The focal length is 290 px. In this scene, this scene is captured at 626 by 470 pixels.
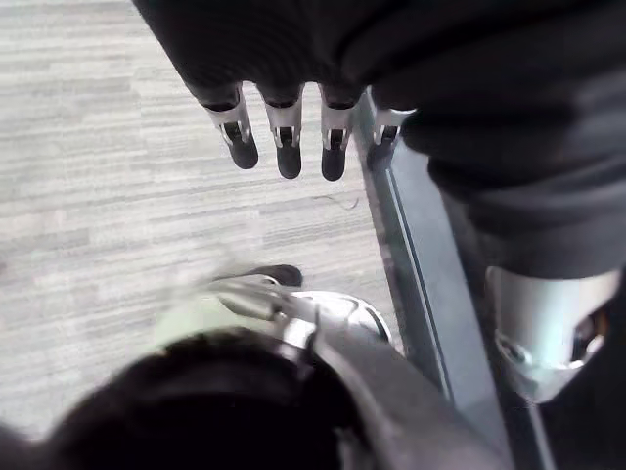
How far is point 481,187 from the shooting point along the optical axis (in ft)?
0.219

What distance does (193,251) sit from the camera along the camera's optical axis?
57.9 centimetres

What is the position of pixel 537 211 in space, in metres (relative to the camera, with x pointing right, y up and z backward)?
(0.044, 0.006, -0.061)

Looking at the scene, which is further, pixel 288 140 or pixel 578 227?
pixel 288 140

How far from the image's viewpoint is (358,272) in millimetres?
643

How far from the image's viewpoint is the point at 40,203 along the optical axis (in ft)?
1.749

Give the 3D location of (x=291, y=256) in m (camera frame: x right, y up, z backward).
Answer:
(-0.063, -0.026, -0.620)

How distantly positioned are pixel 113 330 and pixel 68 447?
469 millimetres

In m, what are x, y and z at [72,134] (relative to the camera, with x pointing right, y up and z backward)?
(-0.478, 0.208, -0.568)

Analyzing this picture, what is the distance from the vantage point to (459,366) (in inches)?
19.99

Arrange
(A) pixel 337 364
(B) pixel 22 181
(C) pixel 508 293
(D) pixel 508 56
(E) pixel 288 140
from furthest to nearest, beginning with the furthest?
(B) pixel 22 181 → (E) pixel 288 140 → (A) pixel 337 364 → (C) pixel 508 293 → (D) pixel 508 56

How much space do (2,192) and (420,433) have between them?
2.468ft

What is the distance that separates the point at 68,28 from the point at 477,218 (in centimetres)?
90.1

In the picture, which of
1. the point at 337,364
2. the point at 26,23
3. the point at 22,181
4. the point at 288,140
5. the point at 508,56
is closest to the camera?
the point at 508,56

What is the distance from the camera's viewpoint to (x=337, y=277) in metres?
0.631

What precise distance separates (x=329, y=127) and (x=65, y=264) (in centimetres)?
60.6

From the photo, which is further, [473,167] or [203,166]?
[203,166]

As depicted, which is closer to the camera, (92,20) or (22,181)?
(22,181)

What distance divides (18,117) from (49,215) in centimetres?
20.7

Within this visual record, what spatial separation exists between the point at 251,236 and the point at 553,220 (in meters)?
0.582

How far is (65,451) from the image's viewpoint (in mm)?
131

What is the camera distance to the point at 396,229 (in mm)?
600

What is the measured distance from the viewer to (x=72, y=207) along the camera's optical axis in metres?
0.545
